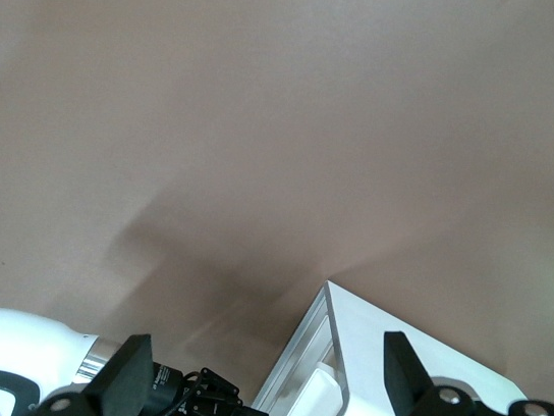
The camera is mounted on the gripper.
Is the spot at pixel (299, 109) more distant from the camera than 80 centimeters?

No

Report the point-to-point distance between the spot at pixel (82, 391) and the spot at pixel (188, 262). In cm, please.

50.6

What depth does the camera see the spot at pixel (188, 262) at (cm)?

61.6

Straight-line distance, the spot at pixel (299, 109) to the spot at pixel (59, 288) (cm)?

46.7

Say which is nearer to the lens: the spot at pixel (82, 391) or the spot at pixel (59, 288).

spot at pixel (82, 391)

I want to know how far the spot at pixel (56, 136) is from the camera. In cm, please.

58.4

What is the depth value of the spot at pixel (55, 115) (cm)?

57.7

Less than 100 centimeters from the camera: is that where the spot at pixel (529, 239) is?

Yes

